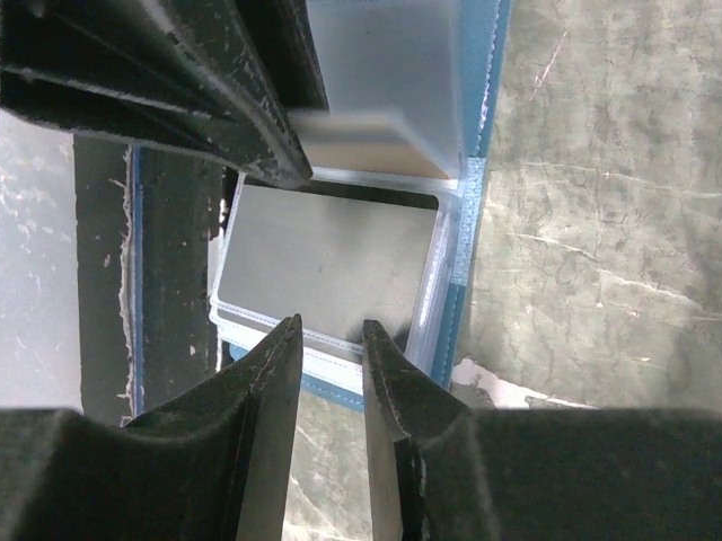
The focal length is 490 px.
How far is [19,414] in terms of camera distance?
0.108ft

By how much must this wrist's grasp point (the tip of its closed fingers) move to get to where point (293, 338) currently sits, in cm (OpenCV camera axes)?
(-0.8, 0.0, -2.0)

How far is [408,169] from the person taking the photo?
0.539ft

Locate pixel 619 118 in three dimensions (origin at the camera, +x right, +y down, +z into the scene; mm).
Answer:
(75, -44, 142)

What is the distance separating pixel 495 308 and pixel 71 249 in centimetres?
25.2

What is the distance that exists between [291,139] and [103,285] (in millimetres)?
200

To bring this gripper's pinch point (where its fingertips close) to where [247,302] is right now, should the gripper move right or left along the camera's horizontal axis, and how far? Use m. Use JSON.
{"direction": "left", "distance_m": 0.036}

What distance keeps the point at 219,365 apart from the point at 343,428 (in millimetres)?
73

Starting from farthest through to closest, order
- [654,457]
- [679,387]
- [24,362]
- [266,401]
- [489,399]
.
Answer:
[24,362] > [489,399] > [679,387] > [266,401] > [654,457]

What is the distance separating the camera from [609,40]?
0.463ft

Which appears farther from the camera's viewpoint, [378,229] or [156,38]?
[378,229]

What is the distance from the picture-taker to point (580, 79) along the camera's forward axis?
14.6 centimetres

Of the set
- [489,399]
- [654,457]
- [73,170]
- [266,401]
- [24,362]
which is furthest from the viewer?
[24,362]

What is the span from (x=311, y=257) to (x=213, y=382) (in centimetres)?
9.6

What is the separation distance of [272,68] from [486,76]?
70 mm

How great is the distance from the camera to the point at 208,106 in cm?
11.6

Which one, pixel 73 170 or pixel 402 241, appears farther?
pixel 73 170

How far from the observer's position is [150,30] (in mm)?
95

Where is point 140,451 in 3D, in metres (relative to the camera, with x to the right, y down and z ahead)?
(-0.019, 0.016, 0.042)

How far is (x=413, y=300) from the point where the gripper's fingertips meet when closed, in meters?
0.032

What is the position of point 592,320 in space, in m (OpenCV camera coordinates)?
(0.071, 0.015, 0.152)

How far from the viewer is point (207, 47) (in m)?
0.089

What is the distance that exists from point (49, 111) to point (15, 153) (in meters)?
0.250

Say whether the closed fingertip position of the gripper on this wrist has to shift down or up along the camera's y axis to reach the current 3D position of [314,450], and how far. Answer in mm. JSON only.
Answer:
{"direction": "down", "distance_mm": 61}

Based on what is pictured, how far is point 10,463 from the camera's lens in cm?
3.1

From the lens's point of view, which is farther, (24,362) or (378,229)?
(24,362)

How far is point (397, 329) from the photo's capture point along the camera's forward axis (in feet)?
0.543
